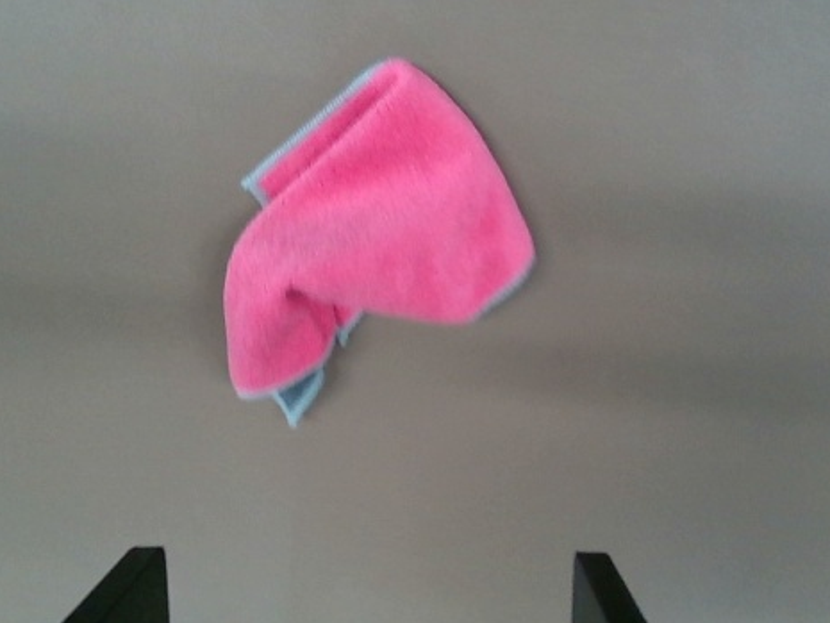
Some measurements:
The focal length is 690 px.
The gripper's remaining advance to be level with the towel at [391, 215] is 21.7 cm.
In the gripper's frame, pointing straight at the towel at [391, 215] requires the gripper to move up.
